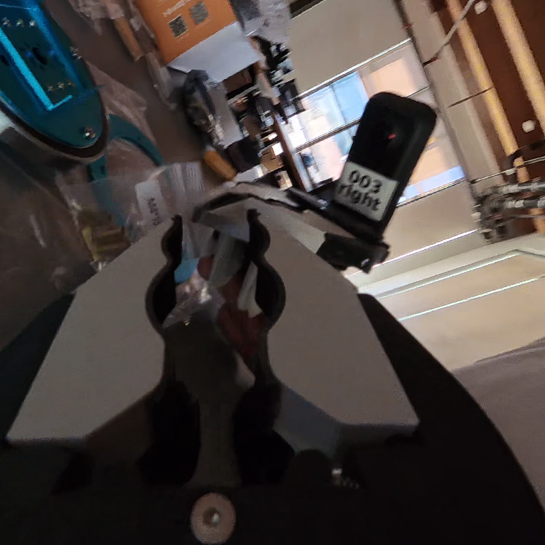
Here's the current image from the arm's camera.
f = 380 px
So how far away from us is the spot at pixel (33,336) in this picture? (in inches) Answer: Close to 3.0 in.
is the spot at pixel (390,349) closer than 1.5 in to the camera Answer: no
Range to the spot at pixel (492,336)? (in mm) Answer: Around 3506 mm.
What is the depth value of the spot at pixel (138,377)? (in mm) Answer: I'd say 71 mm.
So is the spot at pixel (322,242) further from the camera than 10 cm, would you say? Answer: yes
